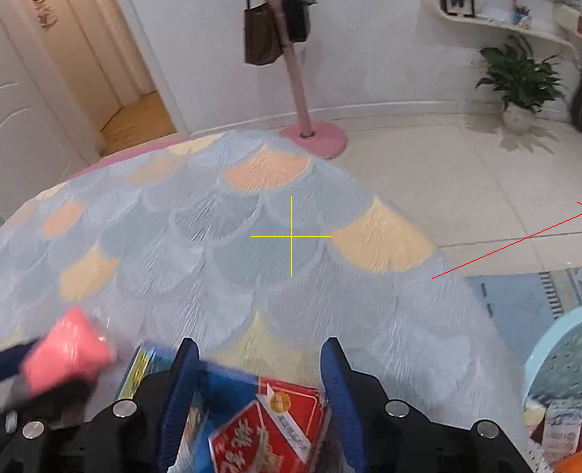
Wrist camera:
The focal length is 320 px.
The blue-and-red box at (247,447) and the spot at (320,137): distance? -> Approximately 60 inches.
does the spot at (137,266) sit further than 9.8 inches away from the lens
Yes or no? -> No.
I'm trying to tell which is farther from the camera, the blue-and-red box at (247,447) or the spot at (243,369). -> The spot at (243,369).
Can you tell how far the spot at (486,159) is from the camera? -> Approximately 50 inches.
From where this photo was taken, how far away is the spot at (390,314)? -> Approximately 5 inches.
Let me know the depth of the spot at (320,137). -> Approximately 59 inches.
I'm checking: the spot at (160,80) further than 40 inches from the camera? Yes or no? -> Yes.
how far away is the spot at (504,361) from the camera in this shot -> Approximately 4 inches.
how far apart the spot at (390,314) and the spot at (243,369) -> Approximately 3 inches.
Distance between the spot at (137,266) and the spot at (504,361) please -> Approximately 8 inches.
